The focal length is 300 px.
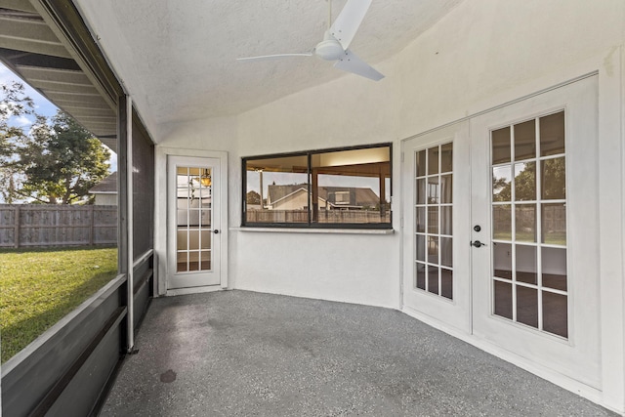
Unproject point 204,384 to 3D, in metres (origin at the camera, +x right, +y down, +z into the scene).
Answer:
(-0.75, 1.22, 2.07)

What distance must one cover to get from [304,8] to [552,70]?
1.91 m

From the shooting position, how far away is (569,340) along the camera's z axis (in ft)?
6.77

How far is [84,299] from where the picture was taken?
1.71m

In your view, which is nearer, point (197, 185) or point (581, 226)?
point (581, 226)

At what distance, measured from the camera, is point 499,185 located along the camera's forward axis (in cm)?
255

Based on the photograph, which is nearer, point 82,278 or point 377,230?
point 82,278

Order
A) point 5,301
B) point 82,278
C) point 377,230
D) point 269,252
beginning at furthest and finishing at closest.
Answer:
point 269,252 > point 377,230 > point 82,278 > point 5,301

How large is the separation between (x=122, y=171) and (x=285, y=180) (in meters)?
2.23

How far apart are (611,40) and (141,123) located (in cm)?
396

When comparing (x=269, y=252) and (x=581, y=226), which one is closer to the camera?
(x=581, y=226)

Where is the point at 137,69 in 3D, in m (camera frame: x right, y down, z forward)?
(-1.55, -1.23, 2.64)

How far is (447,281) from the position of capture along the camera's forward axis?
118 inches

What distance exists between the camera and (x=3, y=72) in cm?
101

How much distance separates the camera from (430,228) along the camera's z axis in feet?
10.6

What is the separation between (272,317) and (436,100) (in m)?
2.90

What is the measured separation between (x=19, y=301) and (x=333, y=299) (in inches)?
129

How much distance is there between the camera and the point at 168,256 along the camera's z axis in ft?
13.9

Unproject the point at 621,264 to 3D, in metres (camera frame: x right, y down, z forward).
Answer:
(1.87, 0.34, 1.80)

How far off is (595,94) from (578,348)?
1686 mm

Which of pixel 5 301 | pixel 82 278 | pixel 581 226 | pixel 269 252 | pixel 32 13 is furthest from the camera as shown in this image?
pixel 269 252

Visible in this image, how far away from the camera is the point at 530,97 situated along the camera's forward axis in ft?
7.48

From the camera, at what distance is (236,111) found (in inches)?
173
